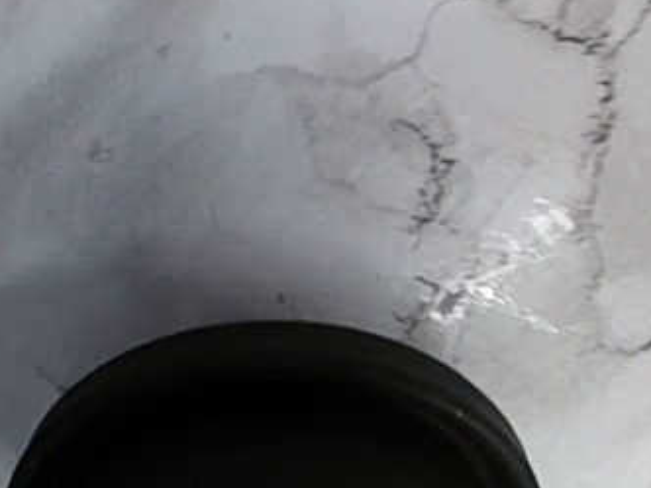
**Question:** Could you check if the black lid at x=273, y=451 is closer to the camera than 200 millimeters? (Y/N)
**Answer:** Y

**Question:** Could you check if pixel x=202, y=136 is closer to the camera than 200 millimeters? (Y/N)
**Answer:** Y

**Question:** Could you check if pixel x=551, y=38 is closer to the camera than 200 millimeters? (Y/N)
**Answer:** Y

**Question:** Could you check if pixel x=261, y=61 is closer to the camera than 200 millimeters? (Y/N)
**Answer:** Y

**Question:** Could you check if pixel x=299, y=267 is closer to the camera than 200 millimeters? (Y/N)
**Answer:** Y

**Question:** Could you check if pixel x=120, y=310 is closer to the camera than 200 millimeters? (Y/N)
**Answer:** Y

